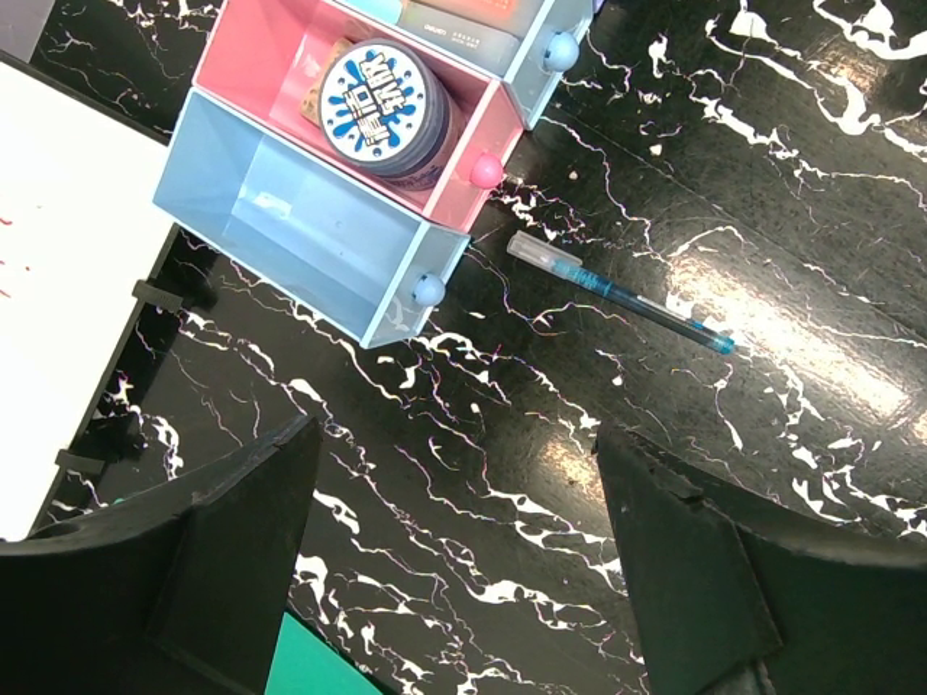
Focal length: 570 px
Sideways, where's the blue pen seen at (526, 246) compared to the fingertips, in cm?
right: 3.7 centimeters
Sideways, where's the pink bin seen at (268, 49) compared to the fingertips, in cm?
left: 12.4 centimeters
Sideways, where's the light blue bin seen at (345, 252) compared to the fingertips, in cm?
left: 7.9 centimeters
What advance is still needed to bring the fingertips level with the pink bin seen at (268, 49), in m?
0.291 meters
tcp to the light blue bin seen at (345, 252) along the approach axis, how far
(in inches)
8.4 inches
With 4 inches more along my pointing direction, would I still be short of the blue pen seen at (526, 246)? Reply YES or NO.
YES
